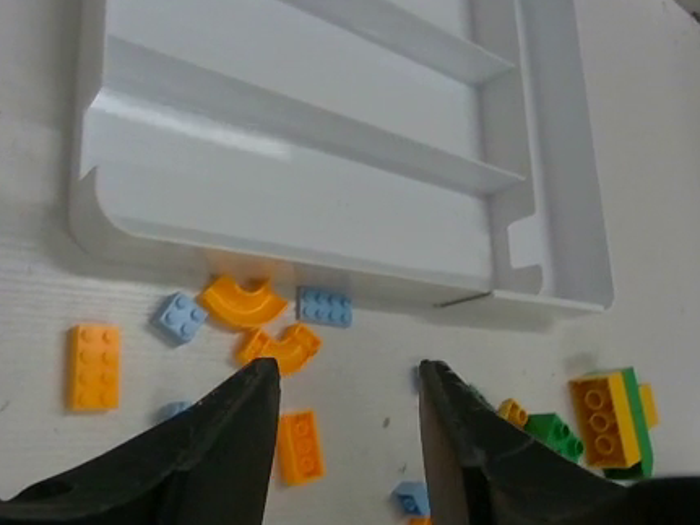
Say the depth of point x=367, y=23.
roughly 37.4 cm
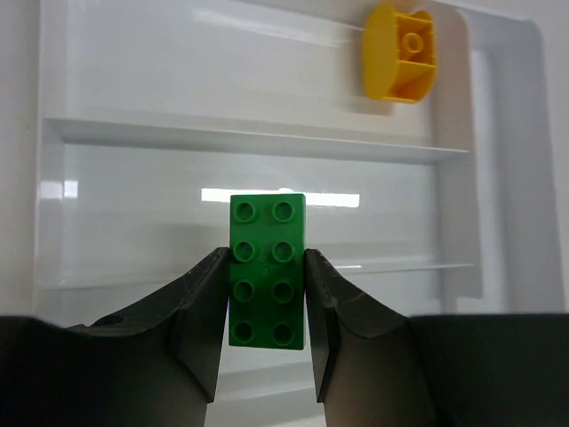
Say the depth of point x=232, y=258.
roughly 14.1 cm
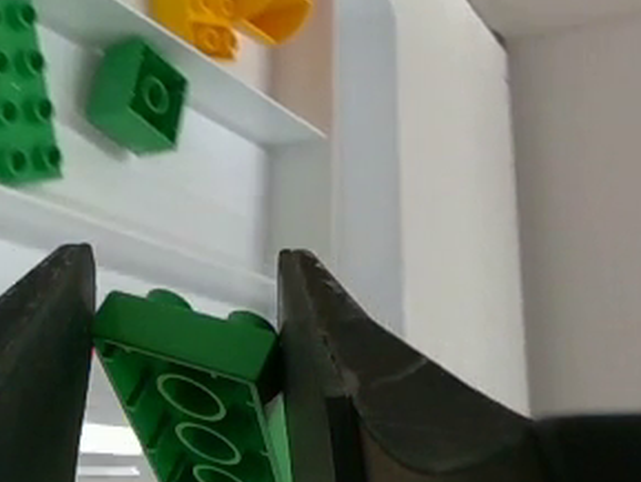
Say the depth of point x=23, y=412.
roughly 9.3 cm
